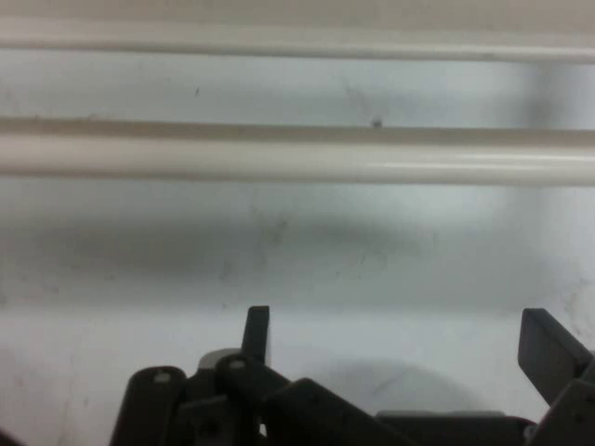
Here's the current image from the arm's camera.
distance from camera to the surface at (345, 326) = 0.312 m
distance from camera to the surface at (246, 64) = 0.341 m
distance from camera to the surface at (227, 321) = 0.310 m
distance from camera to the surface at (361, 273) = 0.318 m
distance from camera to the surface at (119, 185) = 0.324 m
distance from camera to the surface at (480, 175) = 0.211 m
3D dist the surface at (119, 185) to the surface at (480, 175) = 0.204 m
